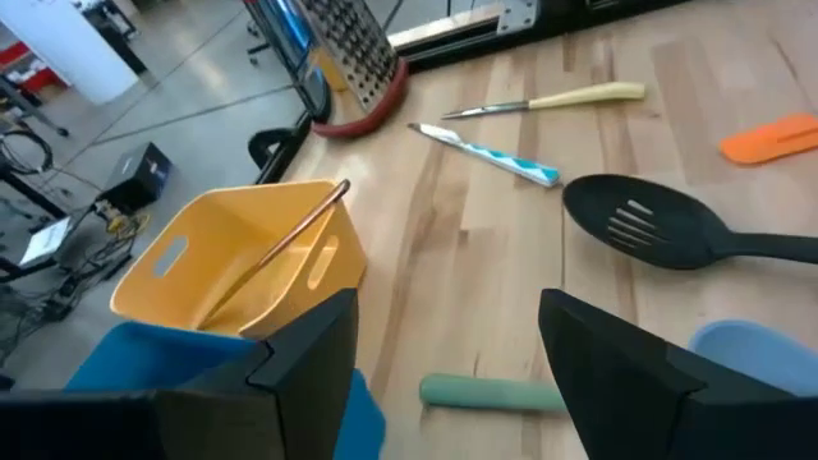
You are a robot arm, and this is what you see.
Question: For alignment with the black spoon near <652, 221>, is a rightward move of the end effector required?
Answer: Yes.

Question: For alignment with the shiny blade near <513, 106>, is a rightward move of the end effector required?
Answer: Yes.

Question: Relative to the claw's center line in the wrist camera, how far up or down is the shiny blade near <513, 106>? Write numbers in words.
Answer: Three centimetres up.

Question: Camera distance of the shiny blade near <513, 106>? Write numbers in words.
Answer: Forty-five centimetres.

Question: Please estimate how far the black spoon near <652, 221> lies ahead of the gripper tips along its pointing axis. Write numbers in words.
Answer: Seventeen centimetres.

